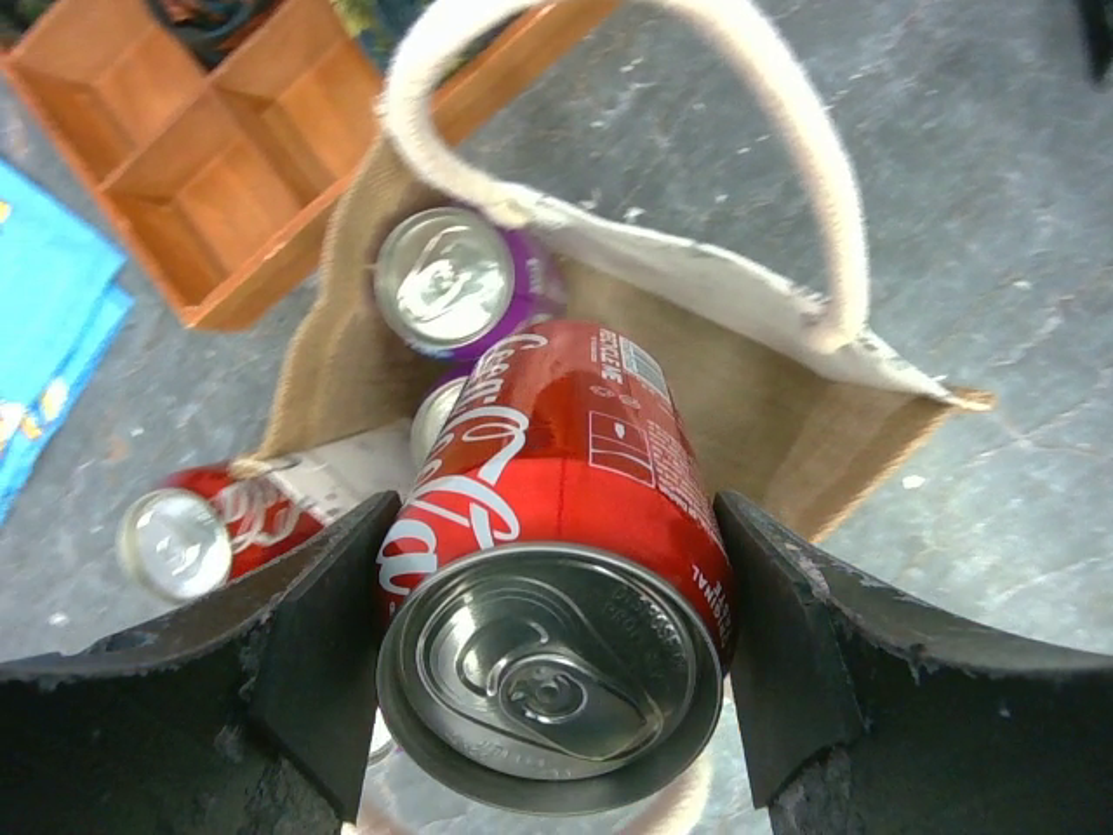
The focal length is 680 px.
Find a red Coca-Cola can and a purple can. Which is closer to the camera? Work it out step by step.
Red Coca-Cola can: pixel (553, 592), depth ~ 10.3 cm
Purple can: pixel (461, 282), depth ~ 26.2 cm
Compare the depths: 10.3 < 26.2
Closer: red Coca-Cola can
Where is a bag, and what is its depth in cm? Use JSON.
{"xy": [802, 409], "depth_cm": 35.2}
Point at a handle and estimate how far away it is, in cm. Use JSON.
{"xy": [449, 25], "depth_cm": 13.0}
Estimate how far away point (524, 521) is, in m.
0.106
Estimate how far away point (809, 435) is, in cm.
31.0
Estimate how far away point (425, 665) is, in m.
0.107
